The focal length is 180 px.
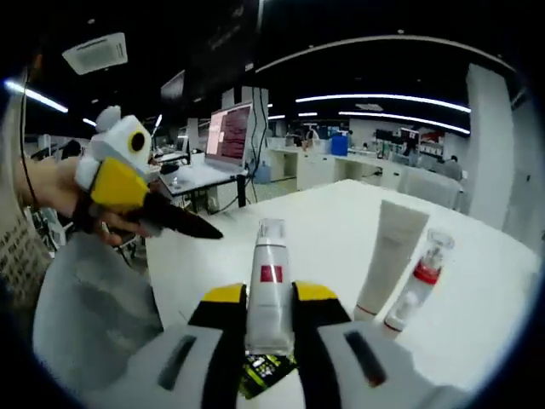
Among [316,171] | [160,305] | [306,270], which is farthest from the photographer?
[316,171]

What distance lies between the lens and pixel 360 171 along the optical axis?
3163 millimetres

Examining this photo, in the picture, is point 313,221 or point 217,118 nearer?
point 313,221

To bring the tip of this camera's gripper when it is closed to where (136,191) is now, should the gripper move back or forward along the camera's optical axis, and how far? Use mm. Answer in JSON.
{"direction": "back", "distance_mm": 29}

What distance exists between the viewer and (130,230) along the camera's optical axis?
0.530 ft

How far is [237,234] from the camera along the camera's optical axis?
1.548 ft

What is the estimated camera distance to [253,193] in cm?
309.1

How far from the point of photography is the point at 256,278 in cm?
11.0

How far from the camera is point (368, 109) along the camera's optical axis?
13.899 feet

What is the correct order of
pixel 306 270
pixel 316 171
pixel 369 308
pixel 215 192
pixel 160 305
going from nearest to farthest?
pixel 369 308 < pixel 160 305 < pixel 306 270 < pixel 215 192 < pixel 316 171

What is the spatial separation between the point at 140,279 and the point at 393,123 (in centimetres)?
604.9

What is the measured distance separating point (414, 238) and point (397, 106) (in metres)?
5.77

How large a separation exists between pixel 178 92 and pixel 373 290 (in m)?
1.56

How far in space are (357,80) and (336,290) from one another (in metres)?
4.53

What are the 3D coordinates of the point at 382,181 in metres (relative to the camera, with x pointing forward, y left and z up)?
(1.984, -1.454, 0.295)

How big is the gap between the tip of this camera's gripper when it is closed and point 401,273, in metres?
0.15

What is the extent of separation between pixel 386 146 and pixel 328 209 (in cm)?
484.7

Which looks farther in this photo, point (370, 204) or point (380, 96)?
point (380, 96)

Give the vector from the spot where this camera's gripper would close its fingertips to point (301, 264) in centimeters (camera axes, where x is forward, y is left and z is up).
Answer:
(22.6, -5.3, -7.1)

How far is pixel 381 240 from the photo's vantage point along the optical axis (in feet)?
0.57

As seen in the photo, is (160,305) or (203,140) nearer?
(160,305)

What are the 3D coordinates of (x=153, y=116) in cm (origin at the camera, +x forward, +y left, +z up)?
(375.6, 326.6, 244.0)

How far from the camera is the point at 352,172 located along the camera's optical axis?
2930 mm

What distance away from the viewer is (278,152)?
12.497 ft

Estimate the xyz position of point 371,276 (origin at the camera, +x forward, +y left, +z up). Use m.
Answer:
(0.188, -0.128, -0.093)

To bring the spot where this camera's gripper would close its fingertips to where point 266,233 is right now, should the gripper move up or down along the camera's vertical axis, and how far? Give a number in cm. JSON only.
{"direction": "up", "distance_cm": 3.0}

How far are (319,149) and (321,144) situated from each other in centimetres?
9.3
